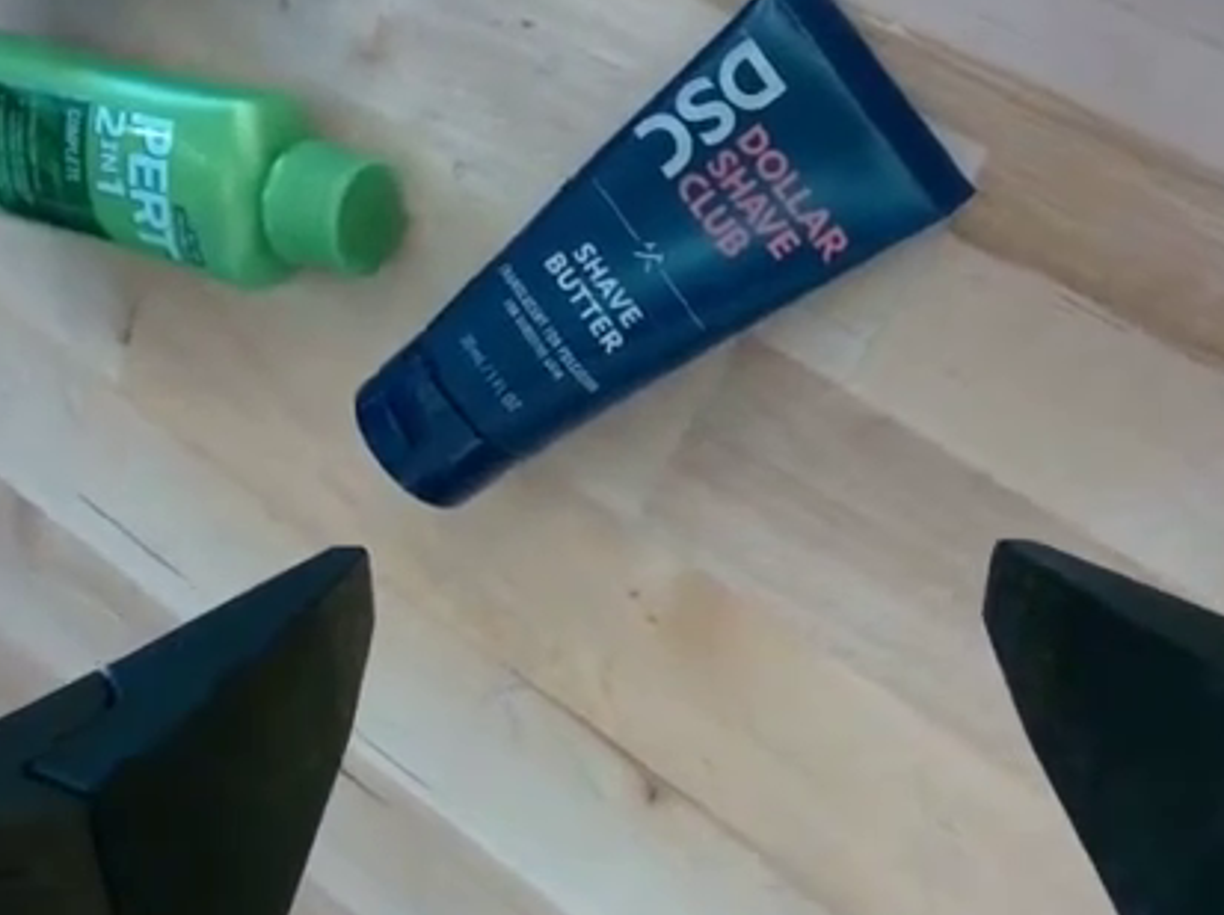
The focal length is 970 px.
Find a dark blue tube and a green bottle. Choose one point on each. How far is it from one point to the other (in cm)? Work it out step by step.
Dark blue tube: pixel (777, 170), depth ≈ 15.1 cm
Green bottle: pixel (164, 161), depth ≈ 17.1 cm
Difference in the image plane ≈ 10.6 cm
Depth difference = 17.1 − 15.1 = 2.0 cm
Straight-line distance = √(difference in the image plane² + depth difference²) = √(10.6² + 2.0²) = 10.8 cm
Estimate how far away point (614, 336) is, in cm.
15.5
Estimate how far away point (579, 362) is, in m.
0.156
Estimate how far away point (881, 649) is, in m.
0.173
